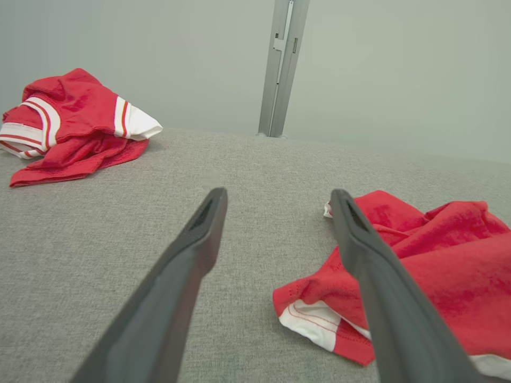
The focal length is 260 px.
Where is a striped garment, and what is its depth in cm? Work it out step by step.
Position in the image: (74, 122)
Opposite edges: (3, 149), (130, 104)
Size in pixels = √((130 − 3)² + (149 − 104)²) = 135 px
Physical size ≈ 15.3 cm
Depth = focal length × physical size / size in pixels = 260 × 15.3 / 135 = 29.5 cm
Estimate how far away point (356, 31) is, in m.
0.635
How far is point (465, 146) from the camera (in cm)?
85.7
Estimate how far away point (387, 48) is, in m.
0.663
